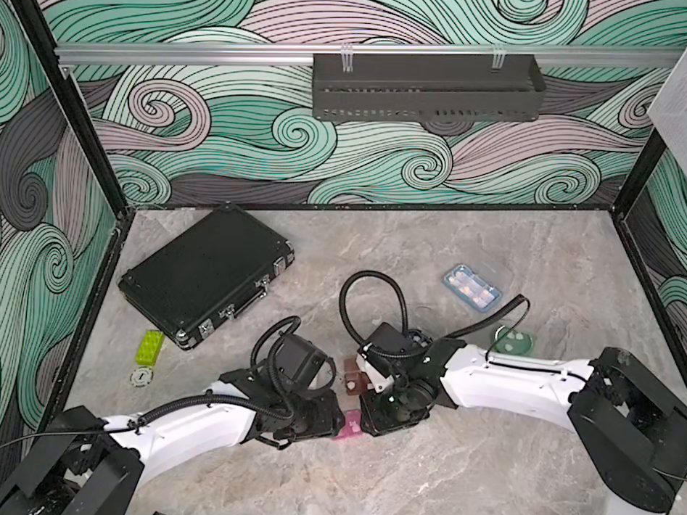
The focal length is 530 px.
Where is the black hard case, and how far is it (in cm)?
(191, 284), 102.3 cm
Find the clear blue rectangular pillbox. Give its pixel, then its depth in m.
(477, 291), 1.079 m
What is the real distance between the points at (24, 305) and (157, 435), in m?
0.582
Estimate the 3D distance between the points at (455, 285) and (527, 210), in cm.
29.4
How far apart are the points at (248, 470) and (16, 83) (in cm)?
76.2
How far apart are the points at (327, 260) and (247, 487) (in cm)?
48.4
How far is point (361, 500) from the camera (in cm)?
82.4
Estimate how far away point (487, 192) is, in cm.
124.9
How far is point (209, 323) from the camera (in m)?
0.982
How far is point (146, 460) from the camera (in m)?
0.467
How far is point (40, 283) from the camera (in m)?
0.971
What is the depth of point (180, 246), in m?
1.097
